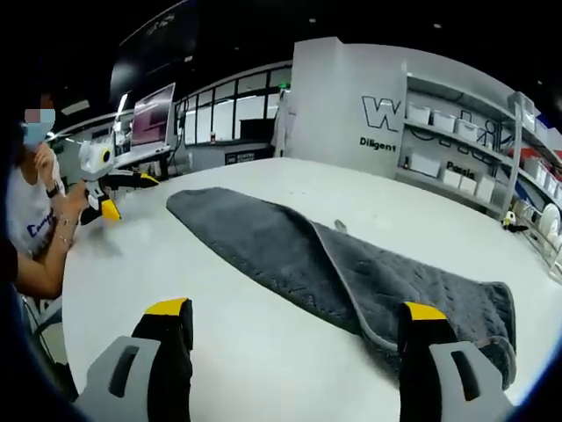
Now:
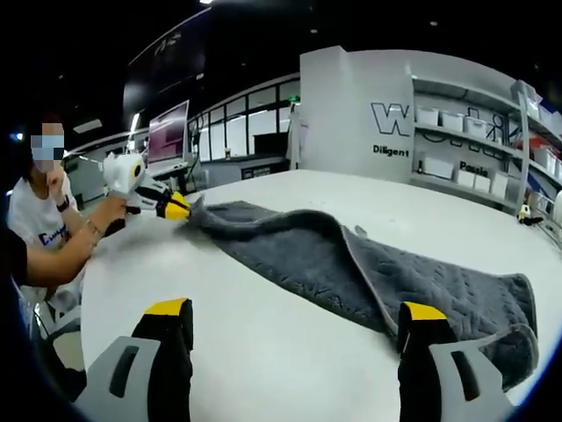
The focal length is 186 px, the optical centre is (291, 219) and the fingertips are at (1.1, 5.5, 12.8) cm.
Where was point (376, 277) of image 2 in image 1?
[353, 277]
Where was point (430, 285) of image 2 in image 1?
[409, 289]
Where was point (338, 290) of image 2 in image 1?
[313, 289]
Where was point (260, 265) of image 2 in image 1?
[234, 257]
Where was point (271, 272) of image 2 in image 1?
[246, 265]
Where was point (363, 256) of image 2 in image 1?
[340, 254]
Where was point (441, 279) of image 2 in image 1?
[420, 281]
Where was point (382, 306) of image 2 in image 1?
[357, 307]
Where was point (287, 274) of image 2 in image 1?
[262, 269]
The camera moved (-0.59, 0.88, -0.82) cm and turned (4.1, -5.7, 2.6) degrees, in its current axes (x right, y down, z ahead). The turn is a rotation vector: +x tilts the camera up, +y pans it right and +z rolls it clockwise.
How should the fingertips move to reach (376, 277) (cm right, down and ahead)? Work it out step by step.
In image 1: (353, 277)
Lens distortion: too large to triangulate
Depth by eye ≈ 19.6 cm
Right of the camera ≈ 10.1 cm
Down from the camera ≈ 6.9 cm
Offset = (right, down, depth) - fingertips = (10.1, 6.9, 19.6) - (1.1, 5.5, 12.8) = (9.0, 1.4, 6.8) cm
Between the fingers? no
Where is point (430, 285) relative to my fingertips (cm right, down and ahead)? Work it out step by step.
In image 1: (409, 289)
Lens distortion: too large to triangulate
Depth by eye ≈ 16.5 cm
Right of the camera ≈ 16.6 cm
Down from the camera ≈ 7.8 cm
Offset = (right, down, depth) - fingertips = (16.6, 7.8, 16.5) - (1.1, 5.5, 12.8) = (15.5, 2.3, 3.7) cm
Between the fingers? no
